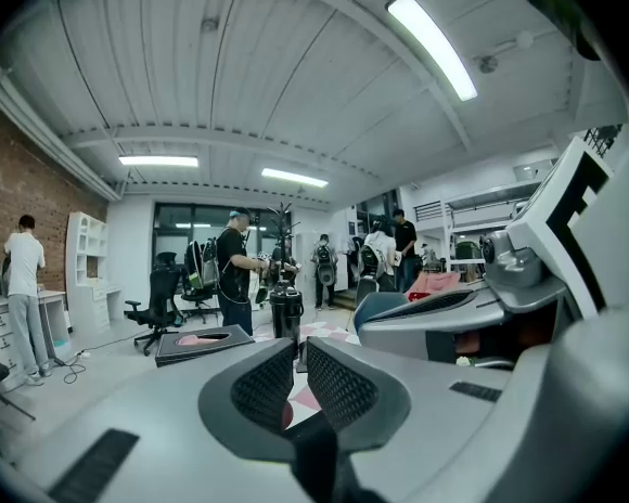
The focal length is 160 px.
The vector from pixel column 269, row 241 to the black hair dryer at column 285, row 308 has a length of 402 cm.
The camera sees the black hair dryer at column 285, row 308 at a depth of 39 cm.
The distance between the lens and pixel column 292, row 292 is 41 cm.
